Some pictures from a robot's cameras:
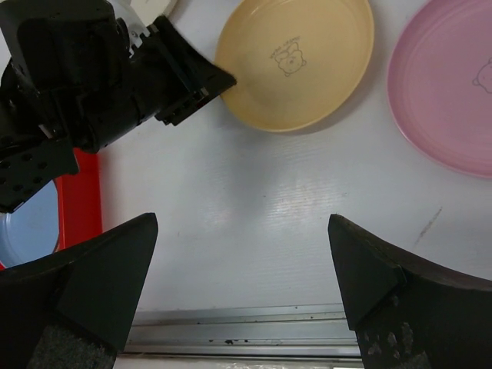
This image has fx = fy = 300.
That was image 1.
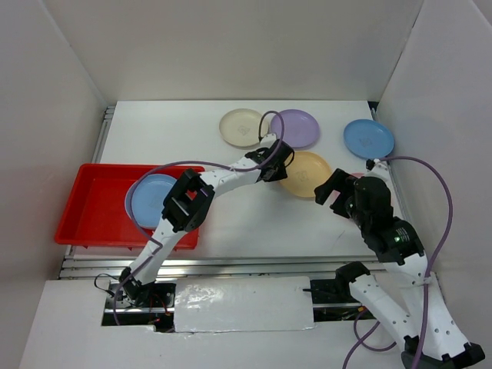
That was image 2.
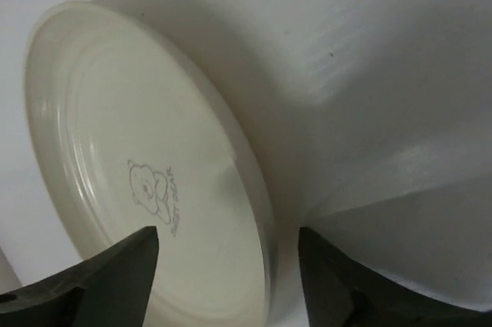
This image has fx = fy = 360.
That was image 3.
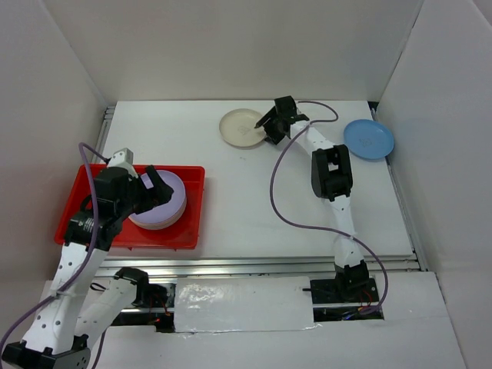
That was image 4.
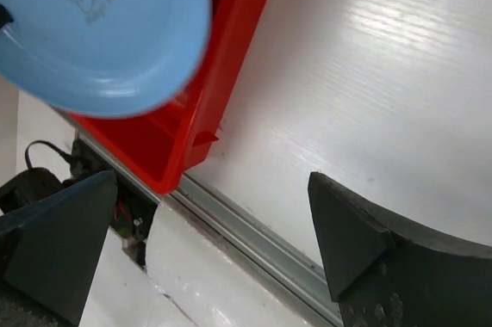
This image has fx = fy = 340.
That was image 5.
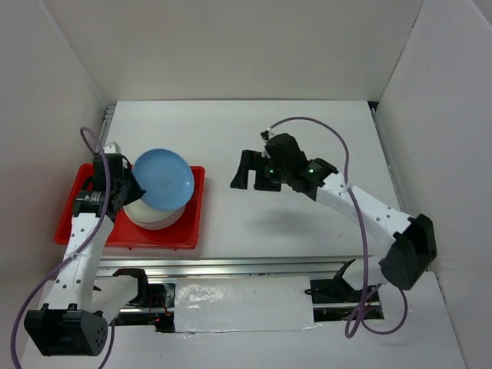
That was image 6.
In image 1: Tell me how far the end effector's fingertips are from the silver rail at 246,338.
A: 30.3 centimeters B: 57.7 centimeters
A

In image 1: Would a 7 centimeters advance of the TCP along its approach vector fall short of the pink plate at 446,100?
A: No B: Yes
B

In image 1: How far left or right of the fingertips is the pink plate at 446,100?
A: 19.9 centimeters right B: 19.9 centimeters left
A

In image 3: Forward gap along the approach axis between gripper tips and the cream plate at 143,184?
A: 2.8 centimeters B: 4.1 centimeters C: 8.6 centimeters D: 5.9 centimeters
D

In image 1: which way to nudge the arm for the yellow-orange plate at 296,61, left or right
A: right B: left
A

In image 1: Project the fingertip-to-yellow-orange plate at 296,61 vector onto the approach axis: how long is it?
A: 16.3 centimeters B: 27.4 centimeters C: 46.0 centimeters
B

